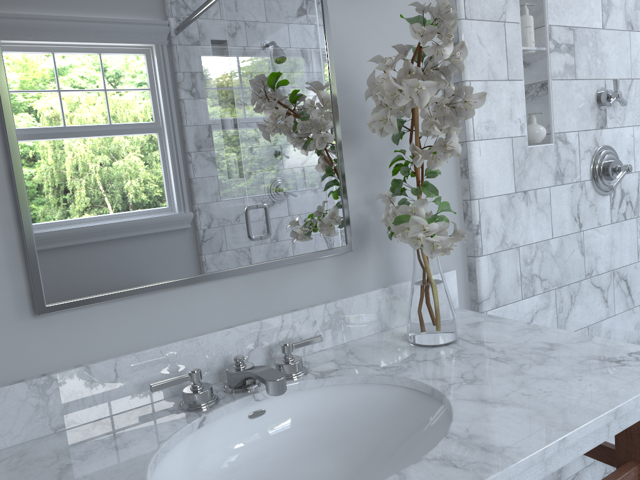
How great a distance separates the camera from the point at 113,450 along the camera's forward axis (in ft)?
3.04

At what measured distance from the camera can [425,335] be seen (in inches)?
49.6

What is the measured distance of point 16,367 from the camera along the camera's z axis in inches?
39.3

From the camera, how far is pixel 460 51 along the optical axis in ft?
3.47

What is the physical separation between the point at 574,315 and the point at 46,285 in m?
3.62

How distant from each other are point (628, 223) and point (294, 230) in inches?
137

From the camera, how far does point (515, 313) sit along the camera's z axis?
3980 millimetres

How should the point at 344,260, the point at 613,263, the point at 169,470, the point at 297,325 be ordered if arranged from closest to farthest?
the point at 169,470, the point at 297,325, the point at 344,260, the point at 613,263

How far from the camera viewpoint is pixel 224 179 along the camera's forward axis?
1.16 m

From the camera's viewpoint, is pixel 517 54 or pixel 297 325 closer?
pixel 297 325

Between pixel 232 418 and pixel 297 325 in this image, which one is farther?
pixel 297 325

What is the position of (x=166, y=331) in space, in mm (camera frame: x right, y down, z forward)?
(-315, 188, 1139)

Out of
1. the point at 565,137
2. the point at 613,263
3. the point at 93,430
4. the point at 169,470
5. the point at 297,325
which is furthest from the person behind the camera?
the point at 565,137

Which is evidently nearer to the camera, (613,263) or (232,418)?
(232,418)

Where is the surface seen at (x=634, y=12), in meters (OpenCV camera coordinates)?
(2.43, -1.76, 4.28)

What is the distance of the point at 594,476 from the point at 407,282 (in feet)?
9.52

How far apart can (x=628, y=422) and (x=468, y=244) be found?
0.73 metres

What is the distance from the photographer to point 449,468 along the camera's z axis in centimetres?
76

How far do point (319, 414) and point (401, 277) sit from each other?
468 millimetres

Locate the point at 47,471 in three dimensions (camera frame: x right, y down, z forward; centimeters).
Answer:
(-43, 37, 88)

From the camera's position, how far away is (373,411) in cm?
112

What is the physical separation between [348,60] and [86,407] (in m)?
0.95

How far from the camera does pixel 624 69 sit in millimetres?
4217
